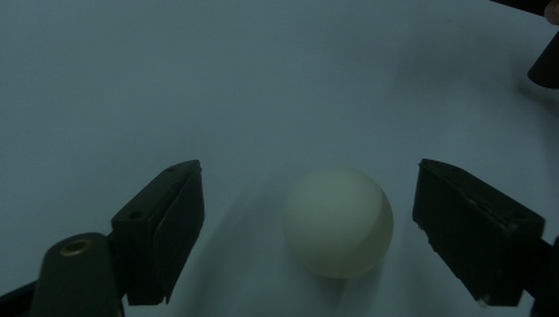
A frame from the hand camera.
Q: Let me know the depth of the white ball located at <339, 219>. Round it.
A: 10 cm
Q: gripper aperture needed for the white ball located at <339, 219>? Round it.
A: 4 cm
